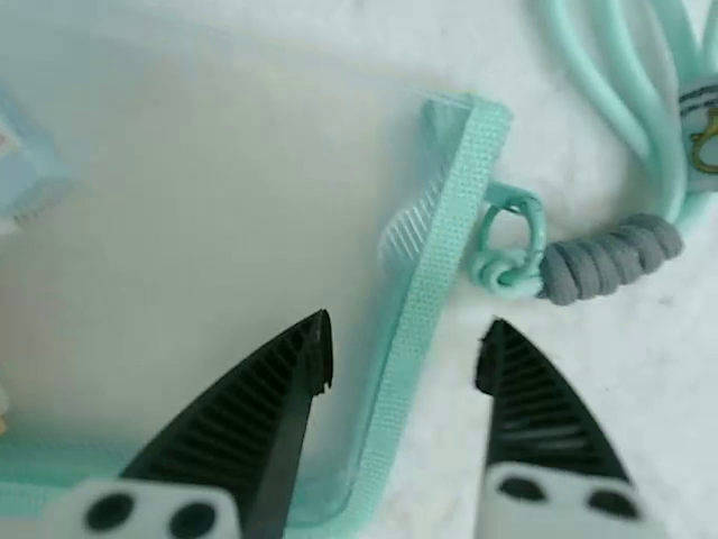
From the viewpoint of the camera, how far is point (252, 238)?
153mm

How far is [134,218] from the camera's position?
0.492 ft

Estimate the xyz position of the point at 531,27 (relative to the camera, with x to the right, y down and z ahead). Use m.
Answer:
(0.048, -0.072, 0.151)

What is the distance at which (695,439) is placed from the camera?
17.7 centimetres

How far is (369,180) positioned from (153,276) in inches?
2.81

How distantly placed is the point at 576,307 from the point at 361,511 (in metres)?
0.094

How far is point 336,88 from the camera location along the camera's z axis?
14.8 centimetres

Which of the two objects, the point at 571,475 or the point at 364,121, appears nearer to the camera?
the point at 571,475

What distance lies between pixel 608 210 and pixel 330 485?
12.4 centimetres

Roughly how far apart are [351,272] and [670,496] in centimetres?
14.0

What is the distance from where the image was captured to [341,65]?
0.148 metres

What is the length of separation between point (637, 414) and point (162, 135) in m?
0.178

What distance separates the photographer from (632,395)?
173mm

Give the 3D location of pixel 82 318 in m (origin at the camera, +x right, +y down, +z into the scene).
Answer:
(-0.087, 0.015, 0.153)

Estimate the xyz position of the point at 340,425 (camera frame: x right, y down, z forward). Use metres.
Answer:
(-0.010, 0.050, 0.163)

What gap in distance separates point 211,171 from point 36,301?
0.215ft

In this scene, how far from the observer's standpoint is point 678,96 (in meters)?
0.153

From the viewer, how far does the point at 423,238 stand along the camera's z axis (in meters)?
0.153

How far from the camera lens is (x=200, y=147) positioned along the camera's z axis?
0.148 m

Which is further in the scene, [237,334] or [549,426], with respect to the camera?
[237,334]
